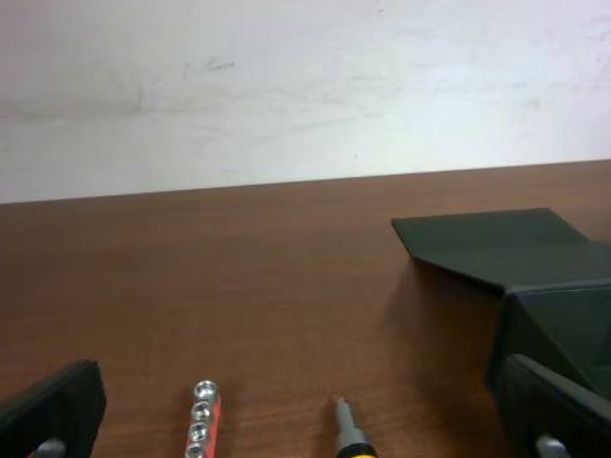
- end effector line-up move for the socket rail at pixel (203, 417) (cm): left by 6.0 / down by 14.2
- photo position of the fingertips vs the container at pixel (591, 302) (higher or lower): lower
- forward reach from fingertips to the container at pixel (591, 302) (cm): 15.7
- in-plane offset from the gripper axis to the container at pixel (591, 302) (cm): right by 19.3 / down by 9.1
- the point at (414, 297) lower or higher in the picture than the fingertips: higher
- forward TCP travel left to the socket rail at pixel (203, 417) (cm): 10.8
